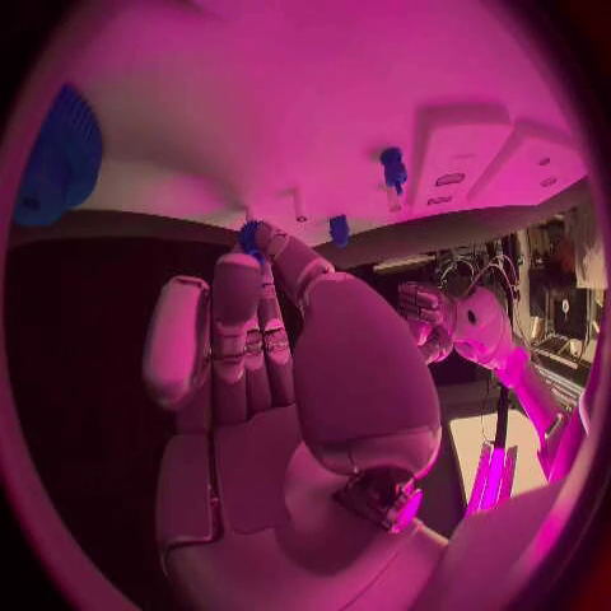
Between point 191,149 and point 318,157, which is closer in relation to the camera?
point 191,149

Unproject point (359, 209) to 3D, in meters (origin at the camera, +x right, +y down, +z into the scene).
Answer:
(0.060, -0.077, 0.158)

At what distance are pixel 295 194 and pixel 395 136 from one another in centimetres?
7.2

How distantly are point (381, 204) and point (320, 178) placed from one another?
8.2cm

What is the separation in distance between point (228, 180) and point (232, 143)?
0.03 m

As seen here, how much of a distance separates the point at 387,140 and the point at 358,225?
0.450ft

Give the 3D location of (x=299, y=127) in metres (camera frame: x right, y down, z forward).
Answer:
(0.000, -0.064, 0.063)

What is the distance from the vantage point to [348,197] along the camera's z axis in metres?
0.13

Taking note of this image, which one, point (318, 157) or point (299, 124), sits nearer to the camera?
point (299, 124)

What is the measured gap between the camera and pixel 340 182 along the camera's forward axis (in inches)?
4.36

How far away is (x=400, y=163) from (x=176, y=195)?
0.445 feet

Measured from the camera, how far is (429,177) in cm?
8.9

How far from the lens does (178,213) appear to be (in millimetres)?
97

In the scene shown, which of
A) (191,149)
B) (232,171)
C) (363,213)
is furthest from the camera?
(363,213)

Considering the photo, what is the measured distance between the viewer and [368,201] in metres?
0.14

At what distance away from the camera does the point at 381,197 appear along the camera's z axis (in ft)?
0.44

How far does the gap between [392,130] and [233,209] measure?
0.11m

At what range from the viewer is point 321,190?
118 mm

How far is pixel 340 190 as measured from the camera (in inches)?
4.75

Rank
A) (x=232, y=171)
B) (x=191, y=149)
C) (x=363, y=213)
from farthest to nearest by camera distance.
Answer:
(x=363, y=213)
(x=232, y=171)
(x=191, y=149)

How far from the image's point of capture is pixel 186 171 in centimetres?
6.7

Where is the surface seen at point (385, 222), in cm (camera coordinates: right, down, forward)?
(11.0, -8.6, 19.9)

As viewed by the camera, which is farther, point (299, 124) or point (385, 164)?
point (385, 164)
